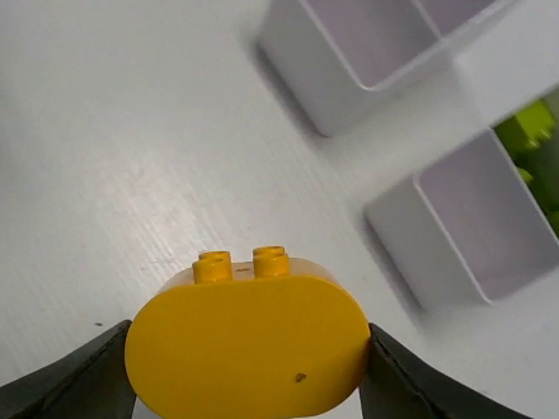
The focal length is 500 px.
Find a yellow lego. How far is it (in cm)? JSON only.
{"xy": [258, 340], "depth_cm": 12.6}
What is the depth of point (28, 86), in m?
0.308
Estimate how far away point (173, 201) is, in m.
0.322
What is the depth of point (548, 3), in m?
0.437
